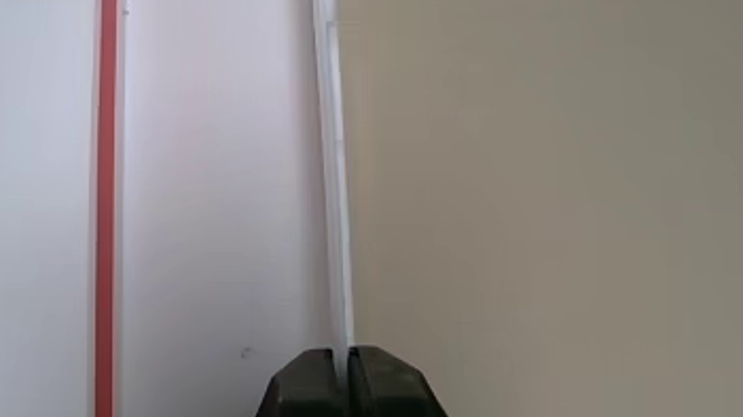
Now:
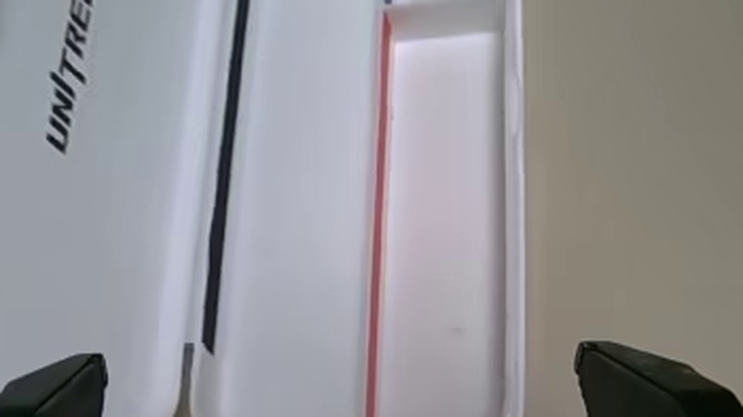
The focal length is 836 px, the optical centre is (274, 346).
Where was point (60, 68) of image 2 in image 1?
out of view
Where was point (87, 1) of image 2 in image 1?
out of view
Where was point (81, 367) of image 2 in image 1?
on the gripper
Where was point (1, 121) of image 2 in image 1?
out of view
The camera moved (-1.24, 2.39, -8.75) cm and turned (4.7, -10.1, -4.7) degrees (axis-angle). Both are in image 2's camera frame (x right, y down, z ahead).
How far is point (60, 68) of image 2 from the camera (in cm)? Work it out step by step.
In image 1: out of view, so can't triangulate
Depth ≈ 22.0 cm
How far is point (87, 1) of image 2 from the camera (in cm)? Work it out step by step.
In image 1: out of view, so can't triangulate
Depth ≈ 23.0 cm
